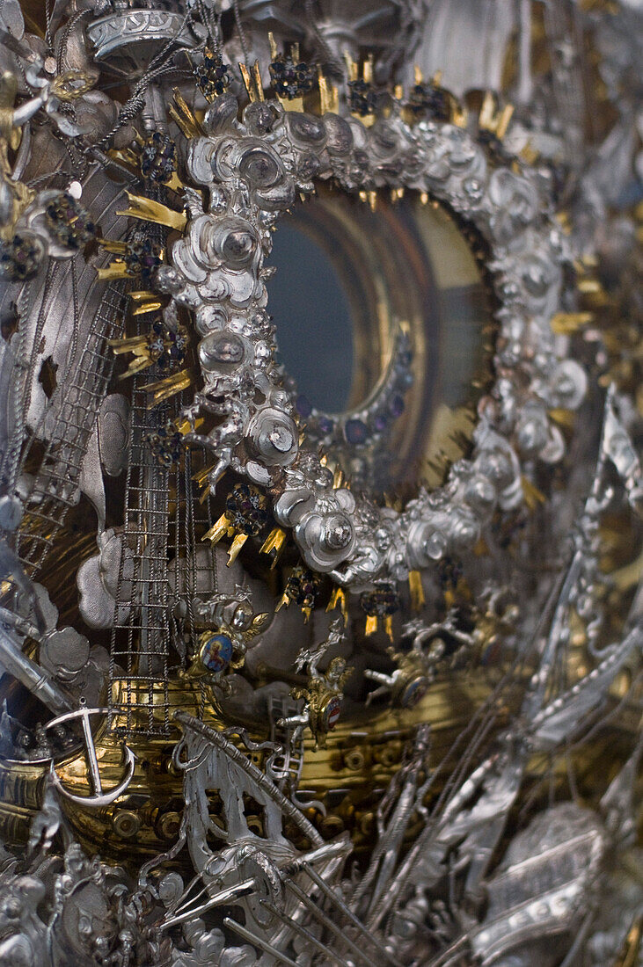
<question>Before the grasp: does the silver anchor fit within a 0.03 m grip aperture? Return JSON.</question>
<answer>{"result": false}</answer>
<question>How long is the golden ray located at (154, 212) in metres? Return JSON.</question>
<answer>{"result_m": 0.035}</answer>
<question>gripper aperture needed for the golden ray located at (154, 212) in metres? Return JSON.</question>
<answer>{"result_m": 0.011}</answer>
<question>If I'm looking through this camera, how far away is the silver anchor in metres? Return JSON.</question>
<answer>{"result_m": 0.789}</answer>
